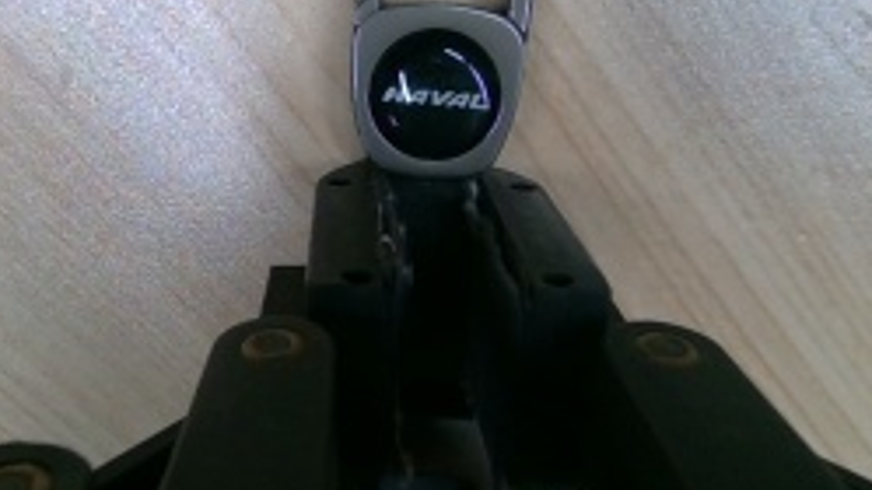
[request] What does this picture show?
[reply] It shows a dark gripper with its jaws close to a silver-framed fob that has a round black, lettered badge, lying on a light wood-grain surface.
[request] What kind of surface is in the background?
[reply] It is a light, wood-grain surface.
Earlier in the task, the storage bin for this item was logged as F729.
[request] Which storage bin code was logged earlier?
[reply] Bin F729
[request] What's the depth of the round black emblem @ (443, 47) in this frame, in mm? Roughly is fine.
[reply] roughly 78 millimetres
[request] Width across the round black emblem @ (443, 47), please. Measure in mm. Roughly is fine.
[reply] roughly 14 millimetres
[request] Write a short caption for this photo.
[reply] A black gripper reaches toward a keychain on a wood-grain surface.
